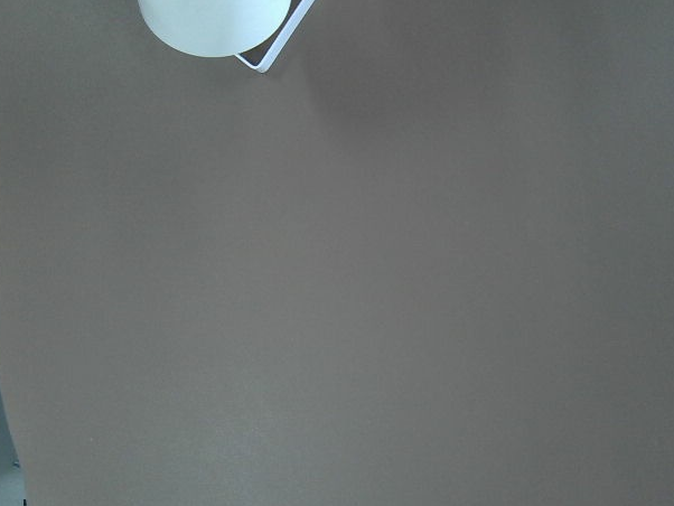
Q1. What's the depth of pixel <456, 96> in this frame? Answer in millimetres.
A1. 308 mm

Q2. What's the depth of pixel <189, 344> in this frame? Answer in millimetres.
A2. 357 mm

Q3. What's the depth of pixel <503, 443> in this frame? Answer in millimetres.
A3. 332 mm

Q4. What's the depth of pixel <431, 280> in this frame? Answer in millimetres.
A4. 325 mm

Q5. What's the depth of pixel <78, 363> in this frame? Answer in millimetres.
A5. 375 mm

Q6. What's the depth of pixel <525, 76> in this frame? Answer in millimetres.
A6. 301 mm

